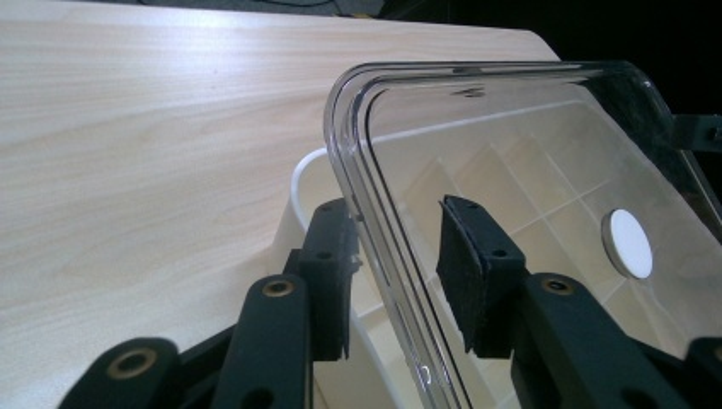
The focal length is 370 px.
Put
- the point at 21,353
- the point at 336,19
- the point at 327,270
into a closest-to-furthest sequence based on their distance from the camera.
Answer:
the point at 327,270 < the point at 21,353 < the point at 336,19

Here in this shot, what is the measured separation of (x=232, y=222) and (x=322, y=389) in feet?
0.33

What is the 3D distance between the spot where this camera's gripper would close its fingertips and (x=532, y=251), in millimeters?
172

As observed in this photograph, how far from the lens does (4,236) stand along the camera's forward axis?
16.2 centimetres

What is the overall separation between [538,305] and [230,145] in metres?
0.21

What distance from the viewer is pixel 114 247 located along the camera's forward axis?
177 mm

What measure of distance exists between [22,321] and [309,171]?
13.2 centimetres

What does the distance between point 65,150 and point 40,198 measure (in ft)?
0.10

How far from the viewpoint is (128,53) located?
23.6cm

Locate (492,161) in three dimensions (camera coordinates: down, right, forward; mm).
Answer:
(-31, 94, 263)

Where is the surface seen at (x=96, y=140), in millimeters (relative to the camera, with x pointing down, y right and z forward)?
(-35, -144, 200)

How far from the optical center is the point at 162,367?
0.175 feet

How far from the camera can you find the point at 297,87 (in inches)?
11.24

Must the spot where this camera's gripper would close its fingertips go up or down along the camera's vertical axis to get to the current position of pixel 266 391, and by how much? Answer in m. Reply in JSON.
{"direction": "down", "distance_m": 0.017}

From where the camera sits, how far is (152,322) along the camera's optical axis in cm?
16.8

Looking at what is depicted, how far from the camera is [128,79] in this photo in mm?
227

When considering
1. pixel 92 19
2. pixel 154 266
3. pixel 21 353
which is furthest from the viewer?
pixel 92 19

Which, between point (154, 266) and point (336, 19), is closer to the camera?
point (154, 266)

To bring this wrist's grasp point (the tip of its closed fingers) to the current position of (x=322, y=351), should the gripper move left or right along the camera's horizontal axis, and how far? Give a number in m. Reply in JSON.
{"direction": "left", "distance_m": 0.018}

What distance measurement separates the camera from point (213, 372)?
63 mm

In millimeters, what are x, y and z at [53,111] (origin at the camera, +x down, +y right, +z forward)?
(-50, -166, 198)

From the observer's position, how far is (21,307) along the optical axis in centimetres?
15.2

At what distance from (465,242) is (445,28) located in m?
0.43

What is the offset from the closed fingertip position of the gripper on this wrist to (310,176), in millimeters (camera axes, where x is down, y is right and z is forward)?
(-20, -31, 46)

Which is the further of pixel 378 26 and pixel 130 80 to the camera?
pixel 378 26

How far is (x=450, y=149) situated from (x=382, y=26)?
0.22 meters

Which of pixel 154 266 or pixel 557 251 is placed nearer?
pixel 154 266
